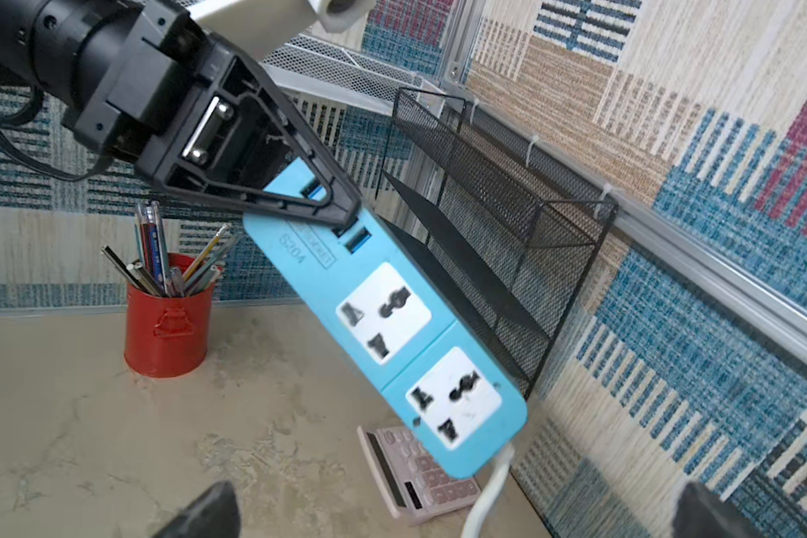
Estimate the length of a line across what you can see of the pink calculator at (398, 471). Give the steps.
Real span ≈ 13.5 cm
Opposite edges: (360, 443), (452, 512)
Apparent span = √((452 − 360)² + (512 − 443)²) = 115 px
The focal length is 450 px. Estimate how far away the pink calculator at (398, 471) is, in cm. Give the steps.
Depth = focal length × real span / apparent span = 450 × 13.5 / 115 = 52.8 cm
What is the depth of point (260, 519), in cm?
46.7
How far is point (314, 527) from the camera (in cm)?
48.1
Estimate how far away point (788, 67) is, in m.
0.391
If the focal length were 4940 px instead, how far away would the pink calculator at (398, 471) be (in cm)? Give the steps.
Depth = focal length × real span / apparent span = 4940 × 13.5 / 115 = 579.9 cm
